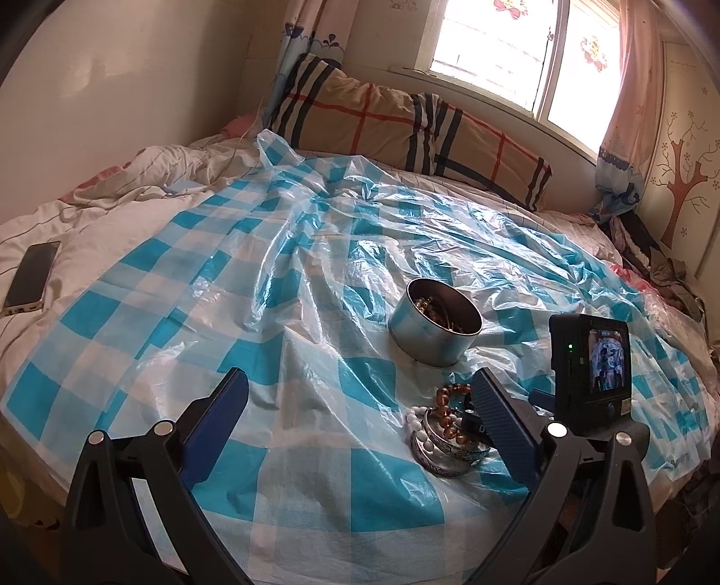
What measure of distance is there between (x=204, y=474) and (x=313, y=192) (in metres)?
0.681

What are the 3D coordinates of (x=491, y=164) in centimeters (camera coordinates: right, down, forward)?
(53.7, -51.9, 94.1)

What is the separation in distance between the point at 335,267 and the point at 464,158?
0.881 meters

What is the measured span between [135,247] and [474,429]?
423mm

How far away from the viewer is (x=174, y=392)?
168 millimetres

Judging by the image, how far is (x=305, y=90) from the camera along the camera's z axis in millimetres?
810

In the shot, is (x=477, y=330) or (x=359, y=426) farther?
(x=477, y=330)

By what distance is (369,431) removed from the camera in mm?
181

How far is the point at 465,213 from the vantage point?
0.771 metres

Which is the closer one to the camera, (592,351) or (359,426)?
(592,351)

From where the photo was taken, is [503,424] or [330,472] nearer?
[503,424]

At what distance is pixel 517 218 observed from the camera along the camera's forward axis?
0.813 meters

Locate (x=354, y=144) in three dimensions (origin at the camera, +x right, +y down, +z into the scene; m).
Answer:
(-0.011, -0.531, 0.893)

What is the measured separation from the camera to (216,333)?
24.5cm

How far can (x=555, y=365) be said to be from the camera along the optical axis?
0.150 m

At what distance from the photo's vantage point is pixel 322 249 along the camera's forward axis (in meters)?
0.400

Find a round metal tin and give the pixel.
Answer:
(434, 322)

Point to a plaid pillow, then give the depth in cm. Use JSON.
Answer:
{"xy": [405, 131], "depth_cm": 88.3}

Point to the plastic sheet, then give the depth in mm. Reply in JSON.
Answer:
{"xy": [270, 315], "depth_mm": 288}

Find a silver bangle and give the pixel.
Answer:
(443, 457)

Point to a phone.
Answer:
(32,275)

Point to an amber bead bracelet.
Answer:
[446,405]

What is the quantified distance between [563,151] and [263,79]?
4.853 ft
